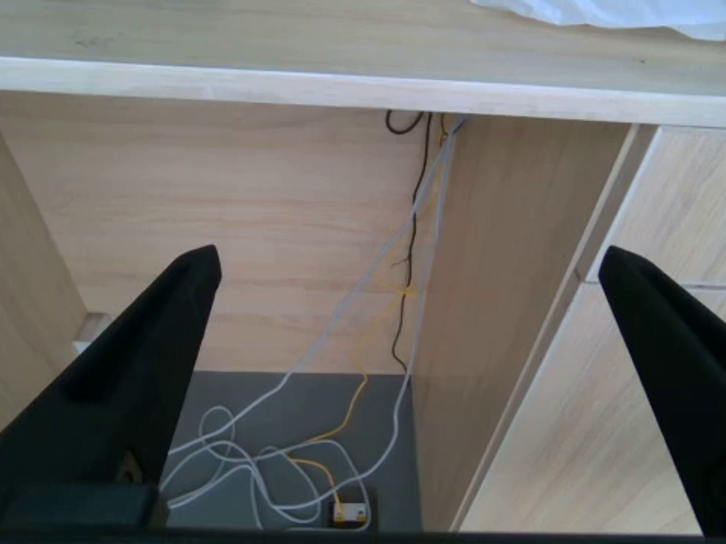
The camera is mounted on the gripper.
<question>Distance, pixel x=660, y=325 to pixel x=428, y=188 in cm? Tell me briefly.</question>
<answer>Best guess: 76.5 cm.</answer>
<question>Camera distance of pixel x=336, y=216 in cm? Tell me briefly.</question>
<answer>Roughly 91.3 cm from the viewpoint.</answer>
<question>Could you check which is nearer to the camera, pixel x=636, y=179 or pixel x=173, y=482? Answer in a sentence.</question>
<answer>Pixel x=636, y=179 is nearer the lens.</answer>
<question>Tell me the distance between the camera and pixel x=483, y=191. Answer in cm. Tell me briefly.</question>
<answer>Maybe 63.0 cm.</answer>
